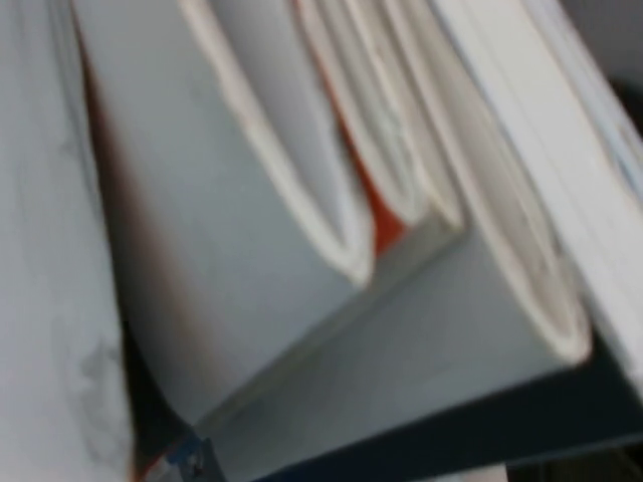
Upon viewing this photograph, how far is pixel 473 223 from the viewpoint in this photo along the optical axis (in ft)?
0.19

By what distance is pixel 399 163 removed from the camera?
0.06 m

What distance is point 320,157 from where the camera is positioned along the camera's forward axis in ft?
0.19

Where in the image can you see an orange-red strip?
[378,216]

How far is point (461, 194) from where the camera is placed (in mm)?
60

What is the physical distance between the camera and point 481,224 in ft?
0.19

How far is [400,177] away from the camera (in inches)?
2.25

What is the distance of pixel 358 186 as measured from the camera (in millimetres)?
58

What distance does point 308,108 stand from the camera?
5.8 centimetres
